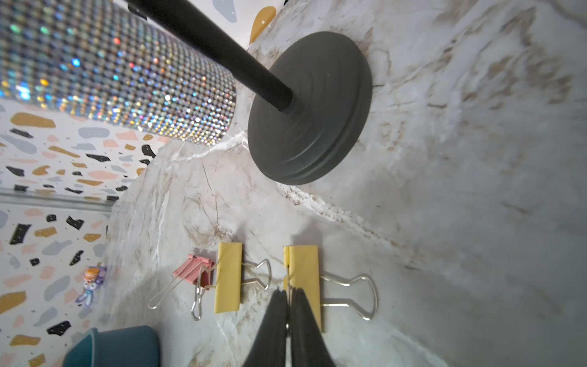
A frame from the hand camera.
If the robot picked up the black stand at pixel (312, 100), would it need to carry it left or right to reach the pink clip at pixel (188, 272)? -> Left.
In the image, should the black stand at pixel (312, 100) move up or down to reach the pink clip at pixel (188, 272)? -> Down.
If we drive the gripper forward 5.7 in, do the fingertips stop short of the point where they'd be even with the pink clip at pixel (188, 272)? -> No.
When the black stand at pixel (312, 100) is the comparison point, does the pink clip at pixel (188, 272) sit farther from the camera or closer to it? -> Farther.
